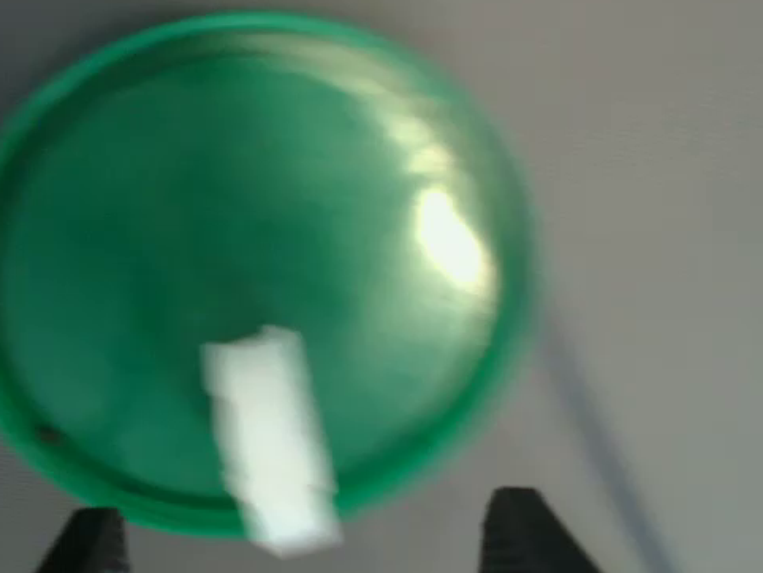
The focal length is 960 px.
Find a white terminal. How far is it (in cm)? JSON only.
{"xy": [269, 436], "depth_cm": 15.7}
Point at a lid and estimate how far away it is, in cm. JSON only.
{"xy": [225, 197], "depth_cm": 14.7}
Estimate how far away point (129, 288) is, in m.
0.153
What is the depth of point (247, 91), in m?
0.140
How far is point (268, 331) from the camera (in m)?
0.155
